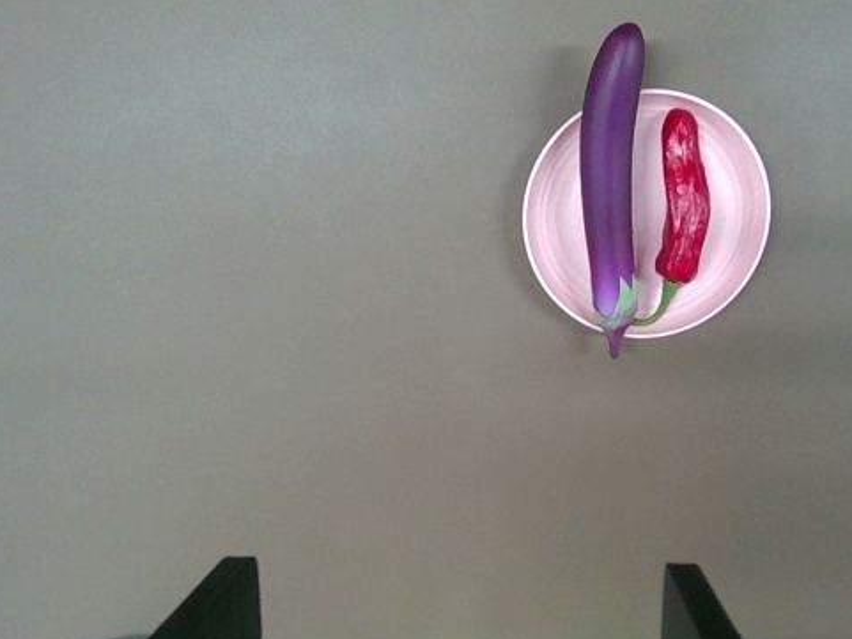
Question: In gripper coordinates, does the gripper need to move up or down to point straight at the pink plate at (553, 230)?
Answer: Up.

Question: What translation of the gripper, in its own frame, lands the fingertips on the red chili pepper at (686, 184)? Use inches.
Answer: Right 6.0 inches / up 6.0 inches / forward 15.3 inches.

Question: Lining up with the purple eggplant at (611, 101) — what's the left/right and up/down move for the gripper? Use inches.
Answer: Right 3.4 inches / up 8.1 inches.

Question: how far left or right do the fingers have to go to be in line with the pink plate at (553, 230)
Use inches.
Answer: Right 2.0 inches.

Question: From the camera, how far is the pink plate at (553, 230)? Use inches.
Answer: ~22.7 inches.

